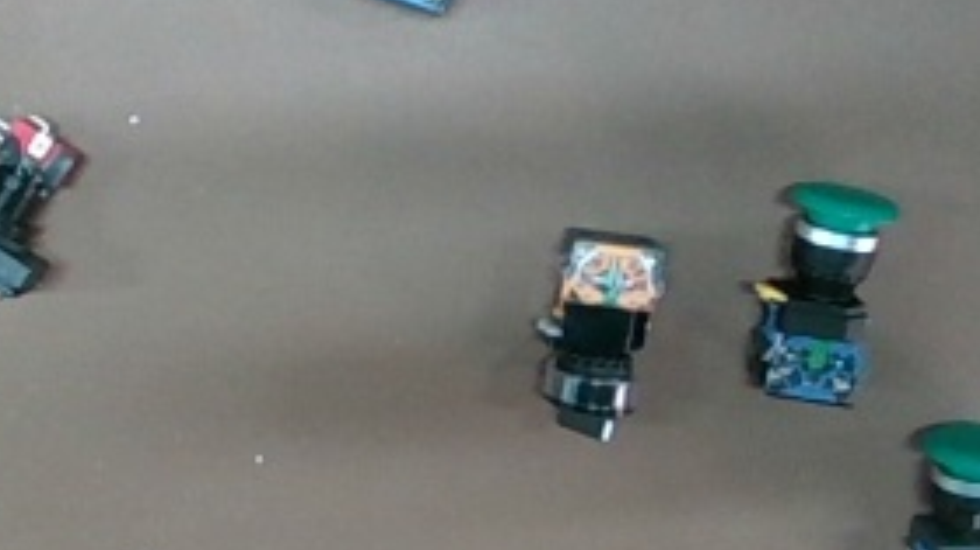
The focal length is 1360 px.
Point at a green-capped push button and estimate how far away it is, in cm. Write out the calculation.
Pixel: (848, 208)
Edges: (788, 195), (890, 220)
Apparent span = √((890 - 788)² + (220 - 195)²) = 105 px
True span ≈ 3.6 cm
Depth = focal length · true span / apparent span = 1360 · 3.6 / 105 = 46.6 cm
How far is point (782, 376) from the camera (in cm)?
49.9
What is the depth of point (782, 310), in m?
0.496
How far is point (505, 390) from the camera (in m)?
0.537
